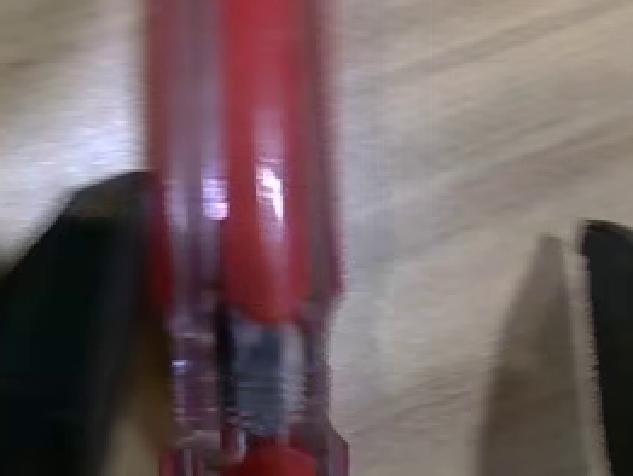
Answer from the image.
Q1. Find the distance between the slim red-handled screwdriver located at (240, 80) and the point at (184, 213). I need it in cm.
A1. 1.6 cm.

Q2. does the slim red-handled screwdriver located at (240, 80) exceed 20 cm in distance from the camera
A2. No.

Q3. Checking: how far is the point at (453, 436) from my camera right now in cm?
A3. 12.7 cm.

Q4. please estimate depth for the point at (184, 213)
I need it in cm.
A4. 10.9 cm.

